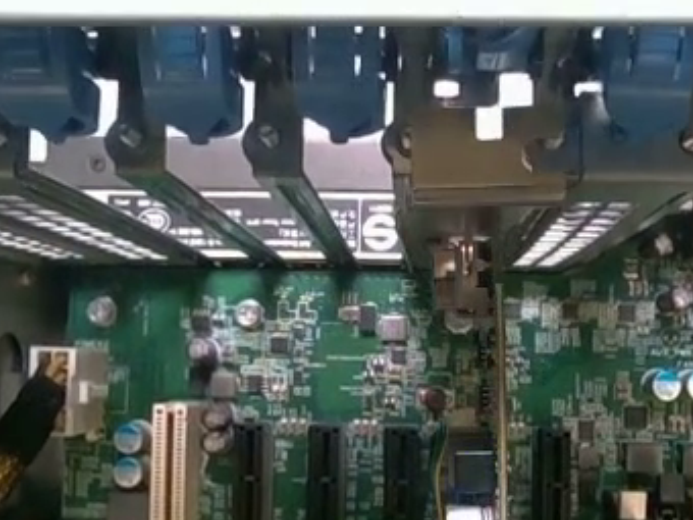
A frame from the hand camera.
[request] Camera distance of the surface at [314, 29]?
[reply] Around 10.5 centimetres.
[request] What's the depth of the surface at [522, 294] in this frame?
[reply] The depth is 22.1 centimetres.
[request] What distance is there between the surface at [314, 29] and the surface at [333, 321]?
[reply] I'd say 12.9 centimetres.
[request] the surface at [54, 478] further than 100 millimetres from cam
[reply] Yes
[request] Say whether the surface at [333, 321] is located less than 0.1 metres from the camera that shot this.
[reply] No
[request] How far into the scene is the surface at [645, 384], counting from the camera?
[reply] About 21.4 centimetres from the camera.
